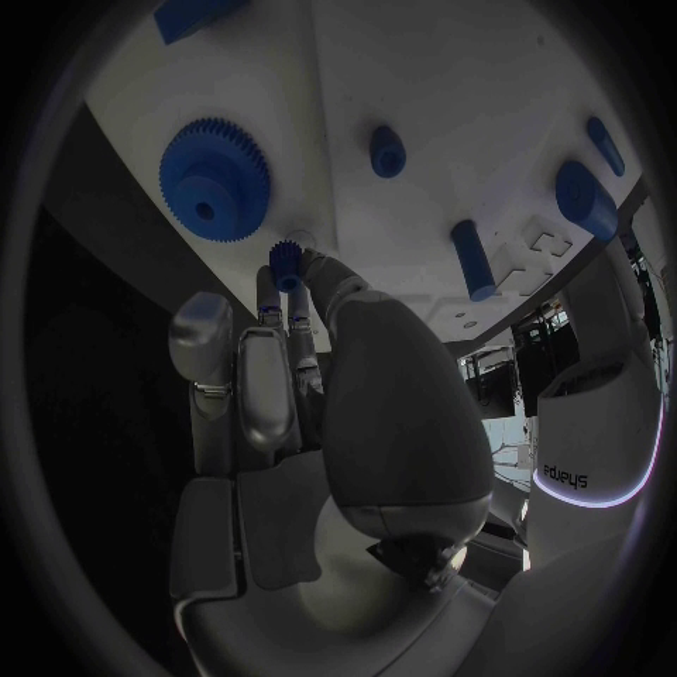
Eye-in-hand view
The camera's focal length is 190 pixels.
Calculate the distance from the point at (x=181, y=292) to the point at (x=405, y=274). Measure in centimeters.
24 cm

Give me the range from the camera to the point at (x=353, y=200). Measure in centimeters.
9 cm

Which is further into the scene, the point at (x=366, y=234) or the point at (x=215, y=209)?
the point at (x=366, y=234)

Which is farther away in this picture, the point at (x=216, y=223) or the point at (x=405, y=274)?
the point at (x=405, y=274)

